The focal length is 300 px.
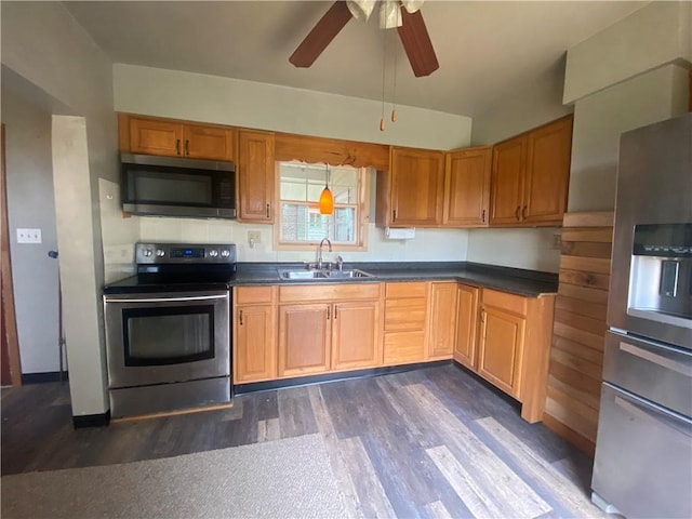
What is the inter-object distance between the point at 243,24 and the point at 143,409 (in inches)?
101

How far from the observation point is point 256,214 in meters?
2.56

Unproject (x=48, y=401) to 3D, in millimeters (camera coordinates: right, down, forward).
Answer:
(-2177, 1039, 2197)

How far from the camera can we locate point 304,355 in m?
2.48

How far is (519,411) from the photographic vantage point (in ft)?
7.25

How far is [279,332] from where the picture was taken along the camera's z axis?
2.40 metres

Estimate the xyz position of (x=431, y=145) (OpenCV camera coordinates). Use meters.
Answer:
(0.86, -1.14, 3.01)

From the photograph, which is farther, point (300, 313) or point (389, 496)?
point (300, 313)

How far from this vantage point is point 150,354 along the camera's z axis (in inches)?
82.0

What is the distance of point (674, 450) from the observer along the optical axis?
45.4 inches

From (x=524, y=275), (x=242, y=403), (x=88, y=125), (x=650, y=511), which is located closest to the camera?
(x=650, y=511)

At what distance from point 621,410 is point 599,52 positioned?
198 cm

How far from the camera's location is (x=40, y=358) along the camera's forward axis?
8.04ft

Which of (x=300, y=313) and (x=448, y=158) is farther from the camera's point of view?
(x=448, y=158)

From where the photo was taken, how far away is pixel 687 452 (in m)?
1.12

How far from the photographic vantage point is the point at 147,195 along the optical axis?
2256 millimetres

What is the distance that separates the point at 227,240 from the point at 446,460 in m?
2.36

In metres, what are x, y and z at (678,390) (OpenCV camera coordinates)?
(1.27, 0.50, 1.15)

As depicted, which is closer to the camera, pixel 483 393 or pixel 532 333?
pixel 532 333

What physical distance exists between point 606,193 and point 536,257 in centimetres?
95

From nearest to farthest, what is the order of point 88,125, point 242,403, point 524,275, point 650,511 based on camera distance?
1. point 650,511
2. point 88,125
3. point 242,403
4. point 524,275

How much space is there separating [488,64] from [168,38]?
2195mm

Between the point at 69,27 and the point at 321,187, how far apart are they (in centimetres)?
245
